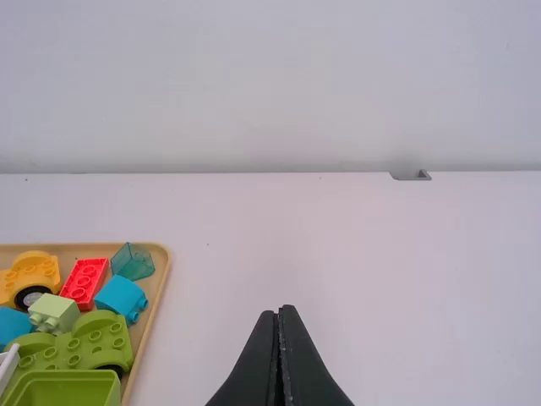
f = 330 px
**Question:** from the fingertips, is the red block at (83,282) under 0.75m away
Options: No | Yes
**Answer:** Yes

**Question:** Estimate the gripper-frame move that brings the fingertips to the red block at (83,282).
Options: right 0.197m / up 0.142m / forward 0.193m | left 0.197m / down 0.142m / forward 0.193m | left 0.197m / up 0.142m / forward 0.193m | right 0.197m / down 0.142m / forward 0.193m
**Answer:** left 0.197m / down 0.142m / forward 0.193m

